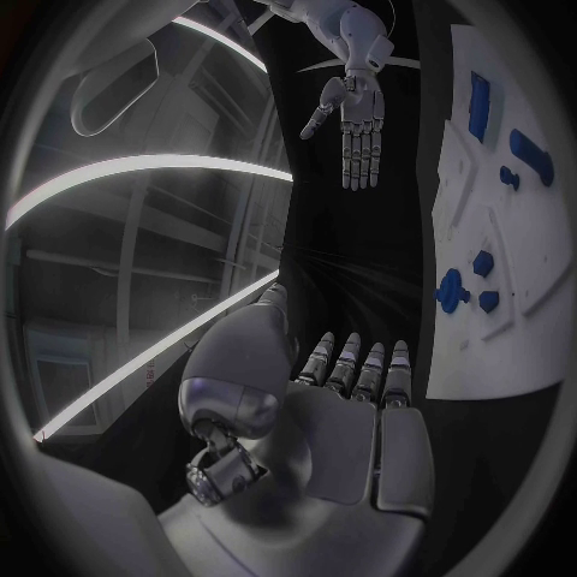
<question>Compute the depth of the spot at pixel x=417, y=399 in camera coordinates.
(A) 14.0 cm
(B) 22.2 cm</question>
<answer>B</answer>
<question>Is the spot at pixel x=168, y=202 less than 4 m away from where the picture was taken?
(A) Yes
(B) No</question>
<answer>A</answer>
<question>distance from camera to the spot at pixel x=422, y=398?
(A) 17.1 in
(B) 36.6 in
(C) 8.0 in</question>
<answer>C</answer>
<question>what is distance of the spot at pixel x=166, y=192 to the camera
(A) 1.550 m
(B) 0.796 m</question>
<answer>A</answer>
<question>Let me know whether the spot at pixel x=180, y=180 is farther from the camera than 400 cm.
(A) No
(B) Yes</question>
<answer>A</answer>
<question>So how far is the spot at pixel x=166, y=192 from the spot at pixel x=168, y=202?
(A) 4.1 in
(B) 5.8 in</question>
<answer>A</answer>
